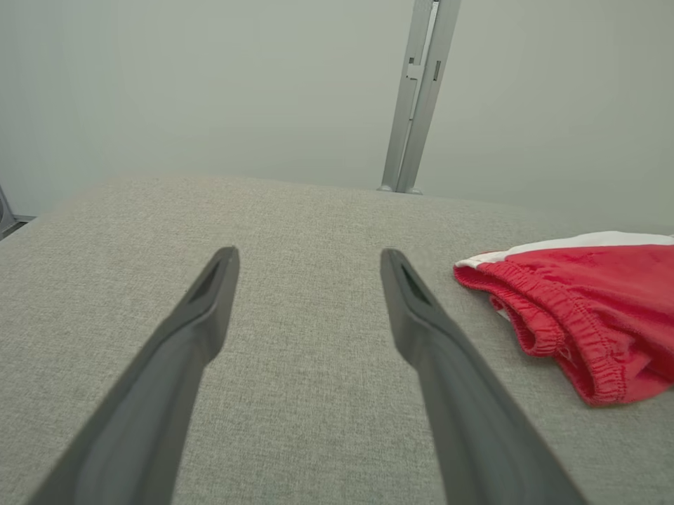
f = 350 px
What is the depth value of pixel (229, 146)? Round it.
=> about 29 inches
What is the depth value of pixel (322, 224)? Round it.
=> about 14 inches
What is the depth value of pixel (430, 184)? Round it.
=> about 31 inches
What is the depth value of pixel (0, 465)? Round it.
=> about 6 inches
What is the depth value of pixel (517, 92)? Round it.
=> about 27 inches
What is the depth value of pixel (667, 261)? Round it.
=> about 12 inches
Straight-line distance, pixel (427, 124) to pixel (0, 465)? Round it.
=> about 30 inches
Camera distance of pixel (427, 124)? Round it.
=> about 28 inches
